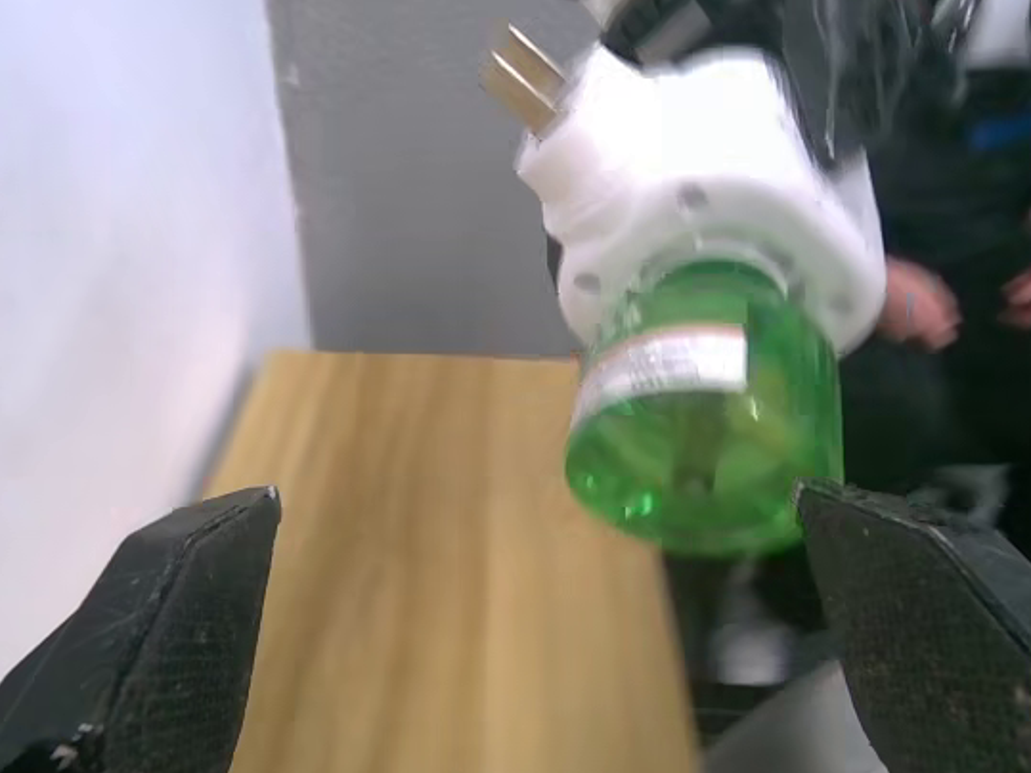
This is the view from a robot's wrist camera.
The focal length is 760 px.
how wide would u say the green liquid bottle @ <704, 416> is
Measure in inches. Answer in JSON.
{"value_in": 1.7}
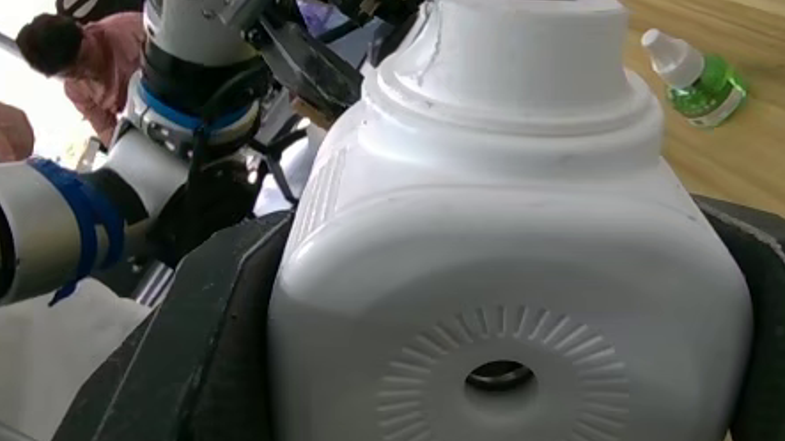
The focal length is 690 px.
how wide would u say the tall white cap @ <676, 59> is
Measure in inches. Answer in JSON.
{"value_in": 1.0}
